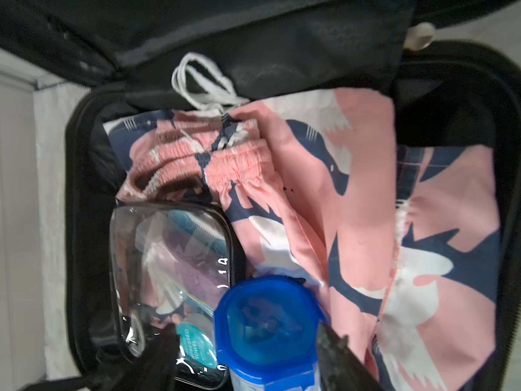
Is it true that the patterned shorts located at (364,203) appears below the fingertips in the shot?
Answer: no
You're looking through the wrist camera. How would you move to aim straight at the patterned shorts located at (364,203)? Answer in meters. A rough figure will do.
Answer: 0.07 to the right, 0.03 up
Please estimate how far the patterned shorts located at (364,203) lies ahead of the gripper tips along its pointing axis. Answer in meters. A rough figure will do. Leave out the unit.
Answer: 0.05
